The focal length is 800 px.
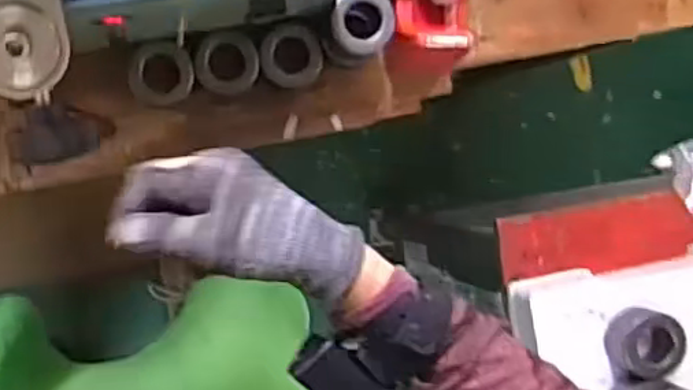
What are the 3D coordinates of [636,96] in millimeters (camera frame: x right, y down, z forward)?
(519, -175, 1527)

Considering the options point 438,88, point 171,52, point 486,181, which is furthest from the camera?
point 486,181

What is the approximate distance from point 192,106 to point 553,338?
0.416 m

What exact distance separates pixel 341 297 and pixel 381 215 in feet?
3.078

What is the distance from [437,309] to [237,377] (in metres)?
0.262

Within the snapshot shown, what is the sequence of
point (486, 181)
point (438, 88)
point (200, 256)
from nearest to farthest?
point (200, 256)
point (438, 88)
point (486, 181)

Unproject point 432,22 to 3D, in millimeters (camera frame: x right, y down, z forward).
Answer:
(77, -158, 764)

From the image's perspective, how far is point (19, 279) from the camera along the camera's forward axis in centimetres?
137.5

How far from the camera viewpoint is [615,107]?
1.555 metres

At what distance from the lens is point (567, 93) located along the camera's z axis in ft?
5.236

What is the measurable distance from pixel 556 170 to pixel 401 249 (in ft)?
1.519

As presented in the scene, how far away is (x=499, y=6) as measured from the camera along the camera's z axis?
2.771 ft

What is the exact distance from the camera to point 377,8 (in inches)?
30.23

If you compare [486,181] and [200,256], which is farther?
[486,181]

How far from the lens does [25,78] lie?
1.612ft

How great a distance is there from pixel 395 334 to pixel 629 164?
121.5cm

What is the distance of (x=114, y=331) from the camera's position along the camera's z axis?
139.3cm

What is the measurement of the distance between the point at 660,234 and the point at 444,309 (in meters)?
0.494

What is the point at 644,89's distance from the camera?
1519 millimetres

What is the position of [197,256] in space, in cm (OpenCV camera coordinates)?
(-8.1, 3.4, 43.0)

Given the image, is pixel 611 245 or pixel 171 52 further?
pixel 611 245

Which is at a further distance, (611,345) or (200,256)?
(611,345)

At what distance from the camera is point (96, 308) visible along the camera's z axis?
138.9cm
